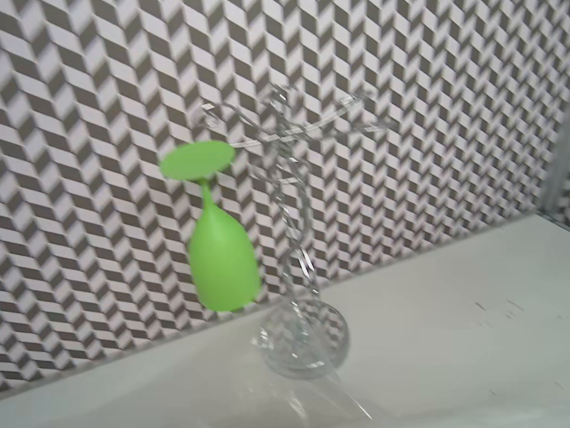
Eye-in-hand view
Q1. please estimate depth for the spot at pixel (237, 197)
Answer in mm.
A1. 564

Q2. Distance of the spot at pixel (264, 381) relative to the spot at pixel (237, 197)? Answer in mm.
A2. 259

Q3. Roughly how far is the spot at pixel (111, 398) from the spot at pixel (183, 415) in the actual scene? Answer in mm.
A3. 125

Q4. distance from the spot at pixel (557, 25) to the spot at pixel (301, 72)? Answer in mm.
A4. 461

